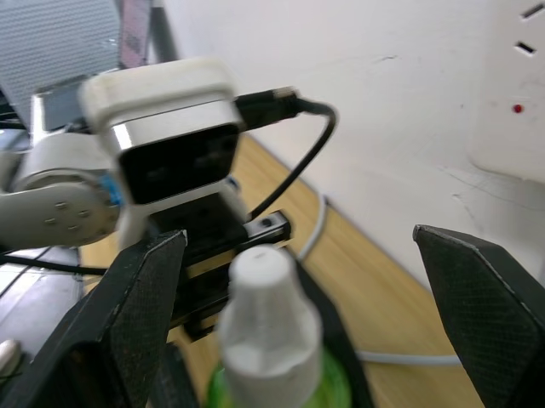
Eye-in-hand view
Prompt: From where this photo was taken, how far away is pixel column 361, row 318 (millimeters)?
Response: It's about 304mm away.

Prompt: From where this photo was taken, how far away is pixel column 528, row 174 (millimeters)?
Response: It's about 154mm away.

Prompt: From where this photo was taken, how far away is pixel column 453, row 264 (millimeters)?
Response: It's about 83mm away.

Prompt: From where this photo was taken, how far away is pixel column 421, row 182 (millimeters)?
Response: It's about 274mm away.

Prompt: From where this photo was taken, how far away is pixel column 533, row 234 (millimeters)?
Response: It's about 208mm away.

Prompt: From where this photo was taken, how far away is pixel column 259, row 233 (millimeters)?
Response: It's about 157mm away.

